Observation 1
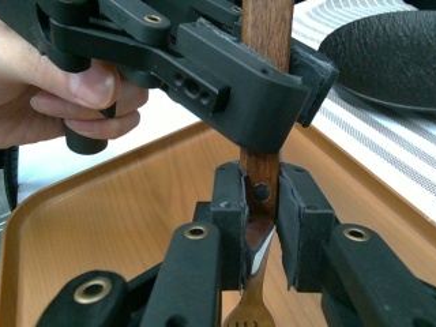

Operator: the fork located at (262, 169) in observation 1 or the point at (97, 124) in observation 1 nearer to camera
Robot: The fork located at (262, 169) in observation 1.
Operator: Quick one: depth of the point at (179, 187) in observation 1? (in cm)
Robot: 25.5 centimetres.
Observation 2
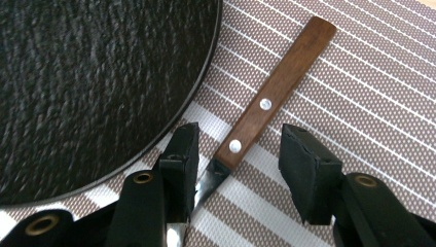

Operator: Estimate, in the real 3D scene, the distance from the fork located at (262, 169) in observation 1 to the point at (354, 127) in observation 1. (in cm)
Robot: 22.2 centimetres.
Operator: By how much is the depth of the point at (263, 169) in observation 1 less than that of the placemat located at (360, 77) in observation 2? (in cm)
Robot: 4.5 centimetres.
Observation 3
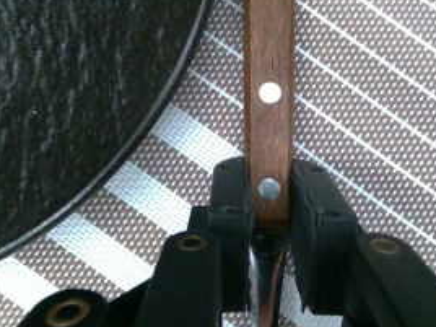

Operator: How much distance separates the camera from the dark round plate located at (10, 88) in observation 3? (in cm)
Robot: 10.5 centimetres.
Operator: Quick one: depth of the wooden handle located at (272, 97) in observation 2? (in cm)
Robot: 12.3 centimetres.
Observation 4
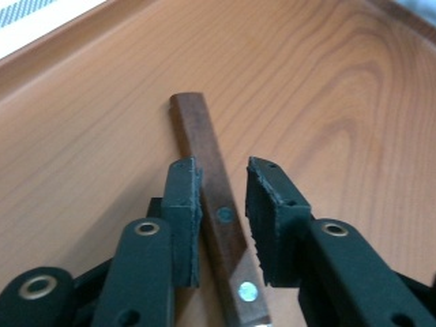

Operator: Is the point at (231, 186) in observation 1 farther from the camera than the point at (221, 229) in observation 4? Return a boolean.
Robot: False
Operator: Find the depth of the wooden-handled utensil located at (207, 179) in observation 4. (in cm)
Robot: 10.3 centimetres.
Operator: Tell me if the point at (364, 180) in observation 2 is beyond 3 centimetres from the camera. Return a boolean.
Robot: True
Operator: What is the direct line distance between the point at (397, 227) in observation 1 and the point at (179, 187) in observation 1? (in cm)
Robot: 16.7 centimetres.
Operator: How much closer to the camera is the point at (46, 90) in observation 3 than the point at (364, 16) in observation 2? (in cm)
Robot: 3.4 centimetres.
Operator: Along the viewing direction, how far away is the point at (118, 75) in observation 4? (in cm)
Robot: 14.2 centimetres.
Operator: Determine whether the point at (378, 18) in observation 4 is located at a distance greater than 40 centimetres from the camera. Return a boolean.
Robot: False
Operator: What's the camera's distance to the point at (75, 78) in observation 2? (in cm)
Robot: 13.1 centimetres.
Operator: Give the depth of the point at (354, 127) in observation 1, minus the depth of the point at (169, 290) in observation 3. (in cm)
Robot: 21.5 centimetres.
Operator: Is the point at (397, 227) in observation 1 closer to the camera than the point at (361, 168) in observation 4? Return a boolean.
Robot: False
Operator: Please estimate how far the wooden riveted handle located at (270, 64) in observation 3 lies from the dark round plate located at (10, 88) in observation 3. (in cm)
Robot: 7.6 centimetres.
